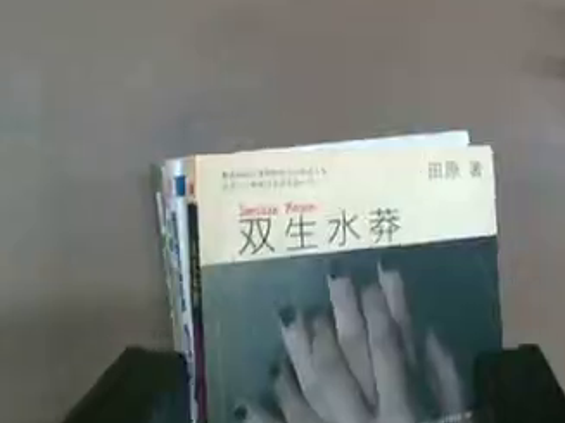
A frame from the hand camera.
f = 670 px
As the crow flies, the book seen at (348, 332) to pixel (482, 92) is 195 mm.
The book seen at (348, 332) appears at a camera distance of 347 mm.
Between pixel (159, 0) and pixel (482, 92), the one that lies farther from the camera is pixel (482, 92).
Pixel (4, 277) and pixel (367, 68) are 227 mm apart.
Of pixel (4, 277) and pixel (441, 106), the camera is closer to pixel (4, 277).
The distance of pixel (512, 116) from pixel (170, 109) is about 231 mm.
Relative to the camera, pixel (512, 116) is deeper than pixel (170, 109) by 77 mm.
